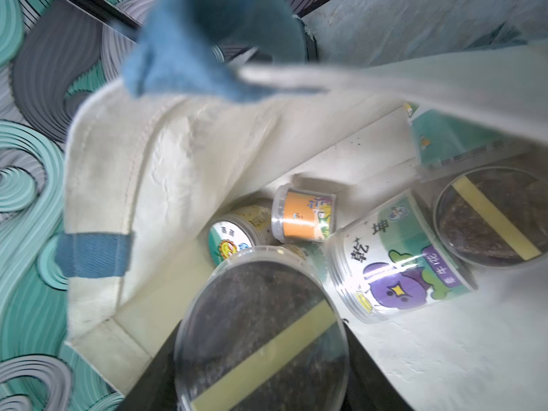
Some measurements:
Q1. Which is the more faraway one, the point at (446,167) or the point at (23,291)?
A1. The point at (23,291).

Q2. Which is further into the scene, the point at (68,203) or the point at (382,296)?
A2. The point at (382,296).

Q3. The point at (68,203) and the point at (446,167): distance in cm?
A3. 23.6 cm.

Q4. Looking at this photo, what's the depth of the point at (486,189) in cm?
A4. 13.9 cm.

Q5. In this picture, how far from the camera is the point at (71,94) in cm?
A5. 49.7 cm.

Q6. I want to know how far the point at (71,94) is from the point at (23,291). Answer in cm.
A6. 40.9 cm.

